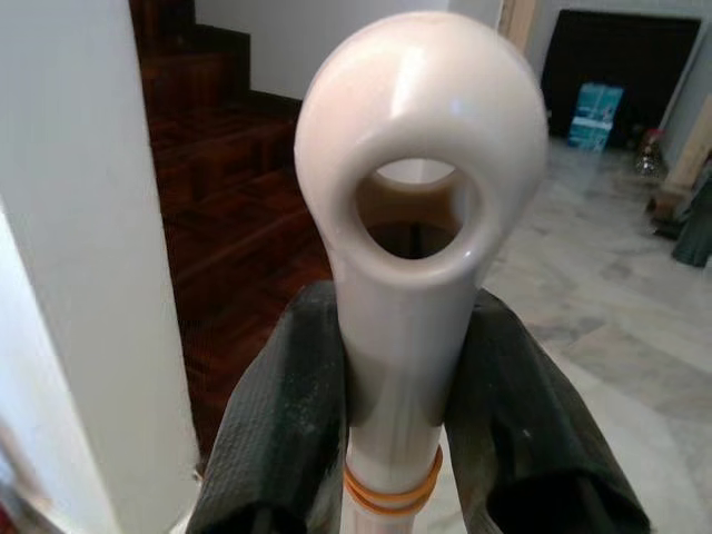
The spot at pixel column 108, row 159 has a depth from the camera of 15.5 inches.
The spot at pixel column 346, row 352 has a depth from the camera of 2.9 inches.
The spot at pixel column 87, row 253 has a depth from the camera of 16.0 inches.
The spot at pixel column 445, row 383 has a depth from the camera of 3.0 inches.
